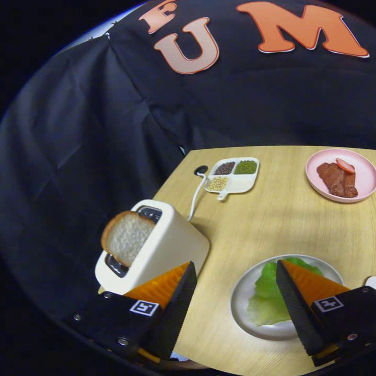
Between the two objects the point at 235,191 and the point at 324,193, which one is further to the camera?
the point at 235,191

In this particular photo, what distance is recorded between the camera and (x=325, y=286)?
0.210 feet

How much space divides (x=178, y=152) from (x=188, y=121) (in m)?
0.235

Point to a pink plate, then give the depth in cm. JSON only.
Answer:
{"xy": [366, 180], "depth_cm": 25.7}

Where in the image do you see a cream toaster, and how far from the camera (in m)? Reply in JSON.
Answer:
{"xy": [170, 245], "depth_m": 0.268}

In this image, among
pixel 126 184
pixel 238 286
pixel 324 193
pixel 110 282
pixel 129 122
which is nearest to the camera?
pixel 110 282

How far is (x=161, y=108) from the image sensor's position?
0.884 m

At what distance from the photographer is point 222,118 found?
0.740 metres

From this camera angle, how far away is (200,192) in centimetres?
54.8

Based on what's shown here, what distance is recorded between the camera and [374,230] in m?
0.180

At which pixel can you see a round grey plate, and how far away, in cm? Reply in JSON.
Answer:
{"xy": [240, 305], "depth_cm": 22.6}

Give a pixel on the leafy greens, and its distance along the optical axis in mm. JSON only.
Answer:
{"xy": [267, 296], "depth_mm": 207}

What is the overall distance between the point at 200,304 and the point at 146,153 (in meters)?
0.885

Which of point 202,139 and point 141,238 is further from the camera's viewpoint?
point 202,139

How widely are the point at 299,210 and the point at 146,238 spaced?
33.3 cm

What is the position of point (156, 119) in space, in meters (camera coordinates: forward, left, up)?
(0.927, 0.208, 0.453)

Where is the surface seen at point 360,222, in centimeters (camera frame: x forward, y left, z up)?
(21.5, -35.4, -8.4)

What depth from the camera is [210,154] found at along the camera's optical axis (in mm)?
718

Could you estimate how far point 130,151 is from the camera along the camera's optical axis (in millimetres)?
945

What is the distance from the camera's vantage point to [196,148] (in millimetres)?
1030

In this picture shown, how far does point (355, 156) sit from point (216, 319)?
60.4cm
